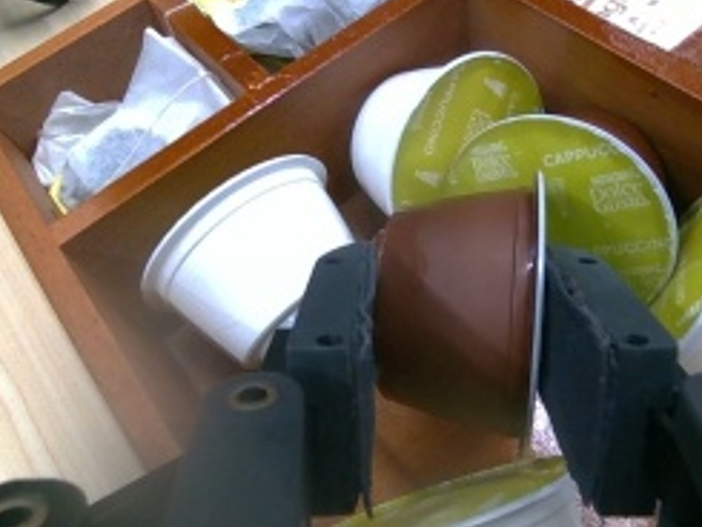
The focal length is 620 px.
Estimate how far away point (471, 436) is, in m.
0.152
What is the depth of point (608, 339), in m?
0.076
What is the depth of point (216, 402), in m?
0.070
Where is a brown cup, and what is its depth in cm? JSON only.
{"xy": [457, 247], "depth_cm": 10.0}
